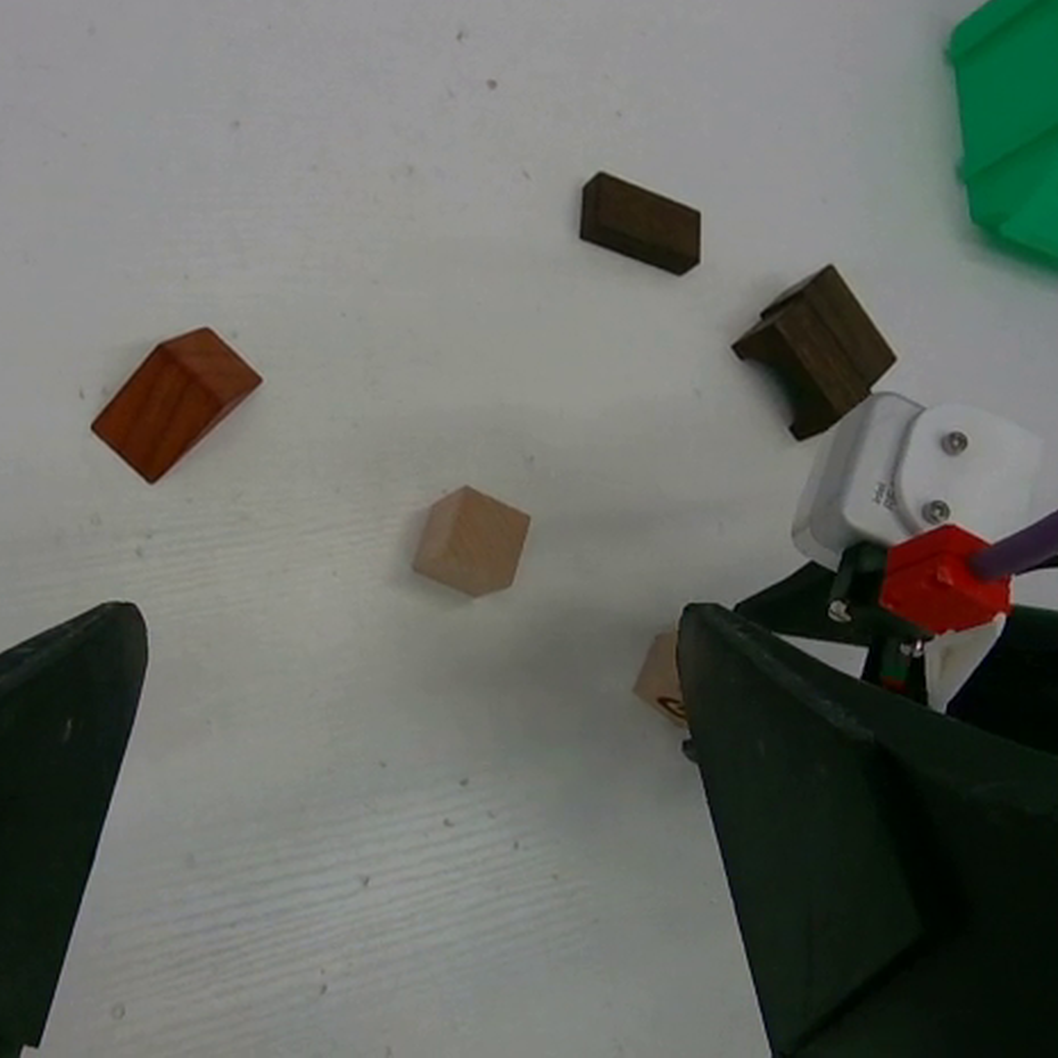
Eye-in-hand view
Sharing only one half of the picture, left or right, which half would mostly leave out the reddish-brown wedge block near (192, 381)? right
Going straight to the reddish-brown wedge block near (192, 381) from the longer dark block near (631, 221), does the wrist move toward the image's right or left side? left
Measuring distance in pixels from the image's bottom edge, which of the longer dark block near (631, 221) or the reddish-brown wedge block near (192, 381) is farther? the longer dark block
